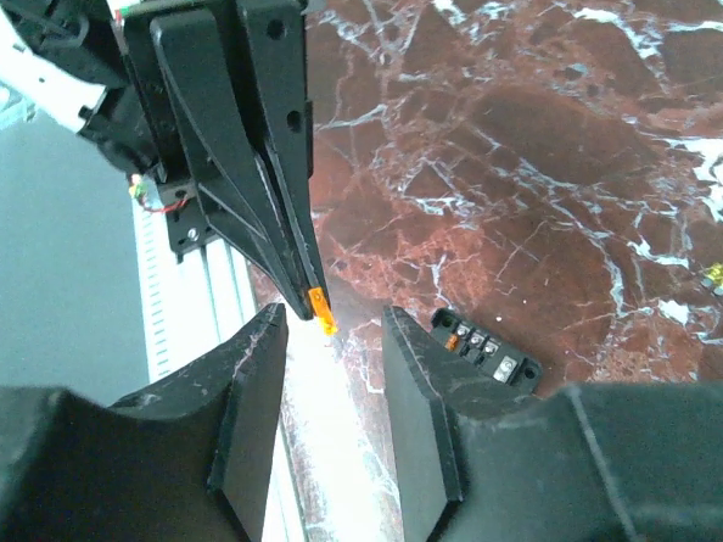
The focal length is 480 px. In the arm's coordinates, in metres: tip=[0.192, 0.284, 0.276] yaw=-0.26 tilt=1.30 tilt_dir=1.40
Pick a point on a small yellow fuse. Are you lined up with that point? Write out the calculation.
Small yellow fuse: pixel (321, 307)
Where the gripper would land if lowered vertically: (437, 400)
Error right in the picture ≈ -0.014 m
Error up in the picture ≈ 0.014 m
Picture right, in the arm's axes = (cos(yaw), sin(yaw)) = (cos(-0.26), sin(-0.26)) = (0.966, -0.257)
Picture up, in the arm's axes = (-sin(yaw), cos(yaw)) = (0.257, 0.966)
Move = error right × picture right + error up × picture up = -0.014 × (0.966, -0.257) + 0.014 × (0.257, 0.966) = (-0.010, 0.017) m
New position = tip + move = (0.192, 0.284) + (-0.010, 0.017) = (0.182, 0.301) m
Distance to move = √((-0.010)² + 0.017²) = 0.01972 m
Lined up (within 0.02 m)? 0.01972 < 0.02, so yes
